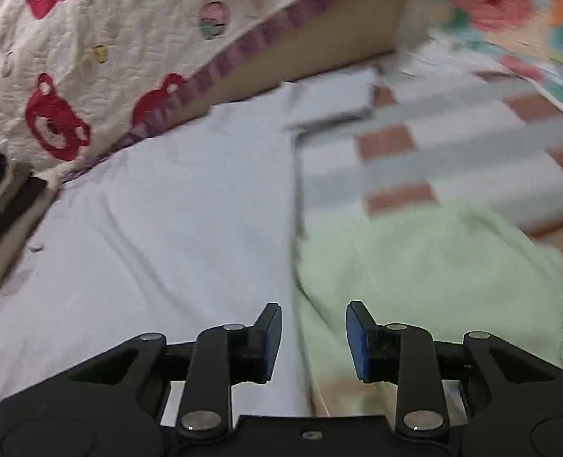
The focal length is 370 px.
depth at the spot at pixel (x=221, y=362) = 0.079 m
depth of the spot at pixel (x=431, y=242) = 0.220 m
depth at the spot at pixel (x=408, y=5) = 0.548 m
